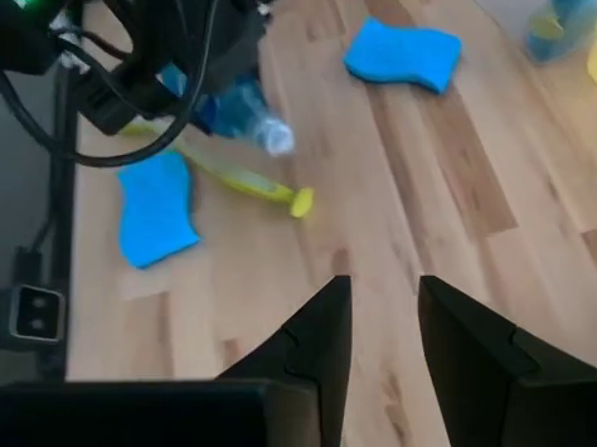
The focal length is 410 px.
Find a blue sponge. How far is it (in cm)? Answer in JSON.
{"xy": [396, 54], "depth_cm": 41.1}
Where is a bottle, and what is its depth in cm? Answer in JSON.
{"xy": [244, 120], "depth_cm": 35.1}
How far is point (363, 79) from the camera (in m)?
0.425
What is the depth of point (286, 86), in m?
0.437
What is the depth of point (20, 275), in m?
0.344
